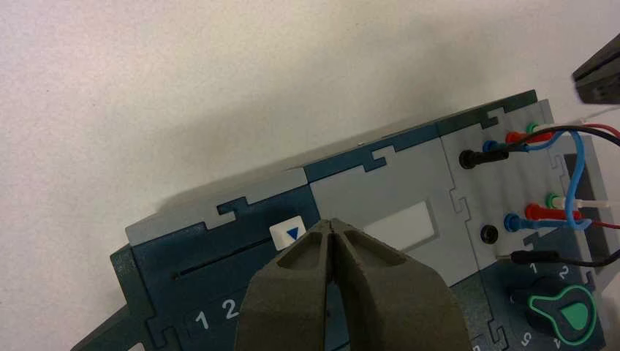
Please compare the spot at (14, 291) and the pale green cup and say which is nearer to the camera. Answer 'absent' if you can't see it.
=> absent
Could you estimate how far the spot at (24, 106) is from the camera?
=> 21.8 cm
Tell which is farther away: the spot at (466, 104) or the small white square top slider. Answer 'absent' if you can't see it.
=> the spot at (466, 104)
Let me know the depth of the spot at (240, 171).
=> 25.9 cm
